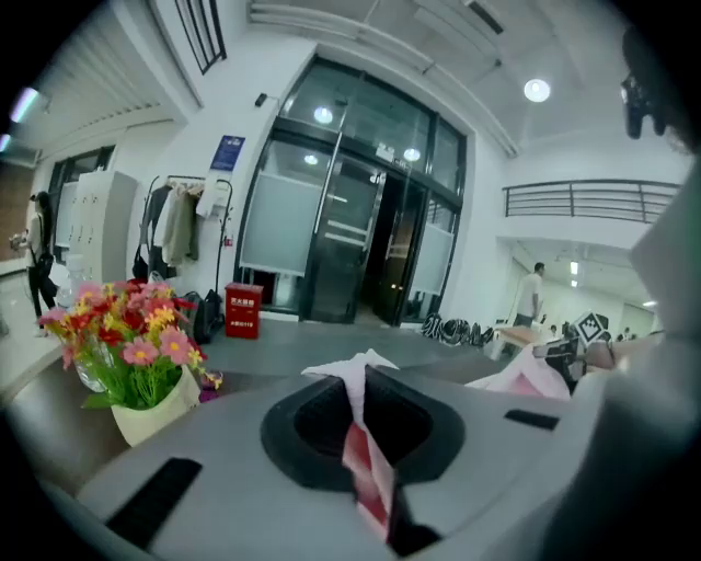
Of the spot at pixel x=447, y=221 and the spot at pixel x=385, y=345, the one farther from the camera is the spot at pixel x=447, y=221.
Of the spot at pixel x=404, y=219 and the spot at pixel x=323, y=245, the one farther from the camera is the spot at pixel x=404, y=219.
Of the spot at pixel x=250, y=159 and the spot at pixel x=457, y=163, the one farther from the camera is the spot at pixel x=457, y=163.
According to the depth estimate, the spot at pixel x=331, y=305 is 2.40 m from the camera.
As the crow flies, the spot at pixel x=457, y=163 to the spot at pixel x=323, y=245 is 3.44 m.
